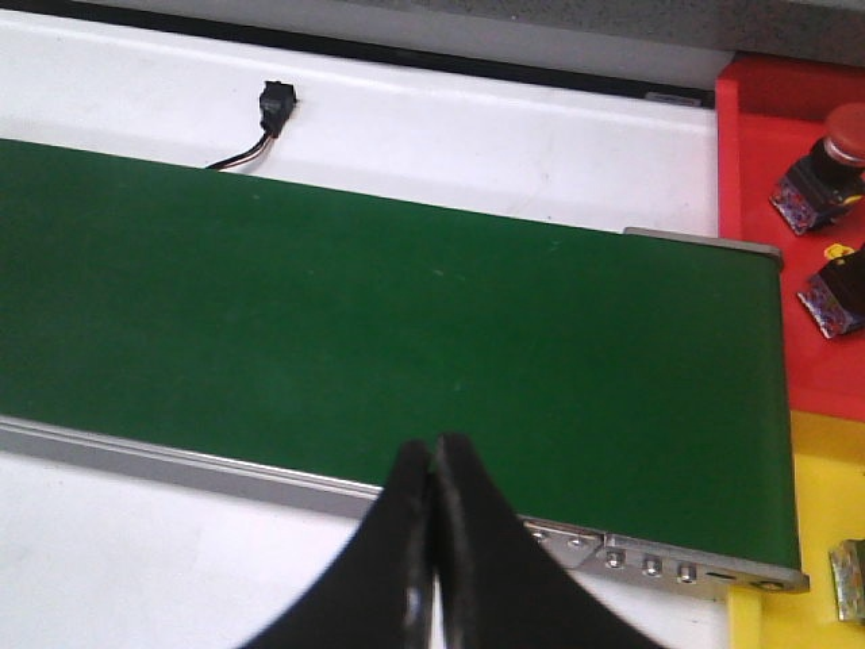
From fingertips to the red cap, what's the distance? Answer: 0.354 meters, roughly.
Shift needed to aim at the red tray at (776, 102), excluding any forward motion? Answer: Move the gripper 0.229 meters right and 0.043 meters up.
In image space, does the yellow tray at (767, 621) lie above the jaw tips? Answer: No.
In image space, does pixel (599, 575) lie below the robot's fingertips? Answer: Yes.
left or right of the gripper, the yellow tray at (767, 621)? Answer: Right for the yellow tray at (767, 621).
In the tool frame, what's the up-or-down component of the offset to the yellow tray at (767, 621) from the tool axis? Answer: It's 0.173 meters down.
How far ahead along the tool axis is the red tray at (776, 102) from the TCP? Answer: Something like 0.377 meters.
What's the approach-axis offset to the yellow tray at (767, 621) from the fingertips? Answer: 0.144 meters ahead.
